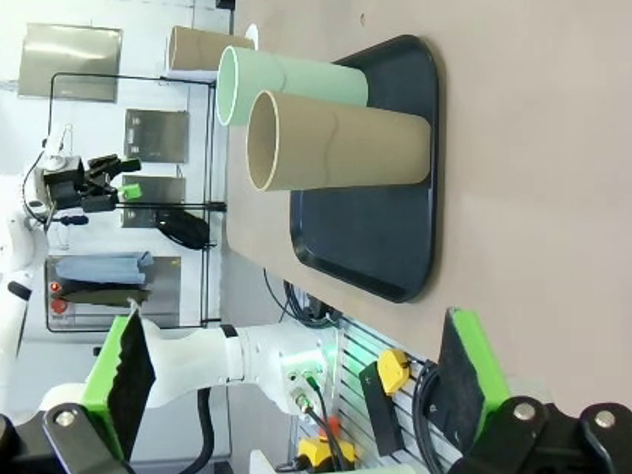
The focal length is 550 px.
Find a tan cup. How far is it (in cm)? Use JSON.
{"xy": [305, 142], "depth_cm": 43.2}
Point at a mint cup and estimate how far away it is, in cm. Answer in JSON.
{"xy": [248, 71], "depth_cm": 54.5}
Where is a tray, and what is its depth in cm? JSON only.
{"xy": [368, 237], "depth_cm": 60.2}
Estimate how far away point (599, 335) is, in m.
0.31
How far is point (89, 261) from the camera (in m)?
3.91
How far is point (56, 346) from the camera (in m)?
3.96
